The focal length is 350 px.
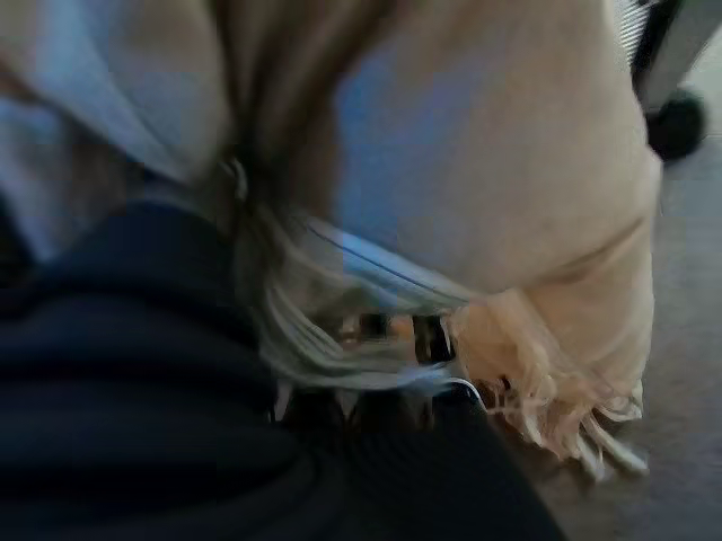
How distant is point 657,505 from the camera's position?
8.95 inches

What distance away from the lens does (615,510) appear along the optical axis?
233 mm

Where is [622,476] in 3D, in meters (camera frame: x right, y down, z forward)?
(0.189, 0.150, 0.240)

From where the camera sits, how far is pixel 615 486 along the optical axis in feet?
0.785

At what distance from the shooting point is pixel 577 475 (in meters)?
0.248

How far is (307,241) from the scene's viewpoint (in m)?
0.078

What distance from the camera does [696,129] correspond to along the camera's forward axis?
329 mm

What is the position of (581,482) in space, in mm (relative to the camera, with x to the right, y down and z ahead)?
(165, 158, 246)

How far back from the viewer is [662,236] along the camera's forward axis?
0.997ft

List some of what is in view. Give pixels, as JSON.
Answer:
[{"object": "cushion", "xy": [486, 148]}]

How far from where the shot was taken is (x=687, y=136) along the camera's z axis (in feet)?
1.081
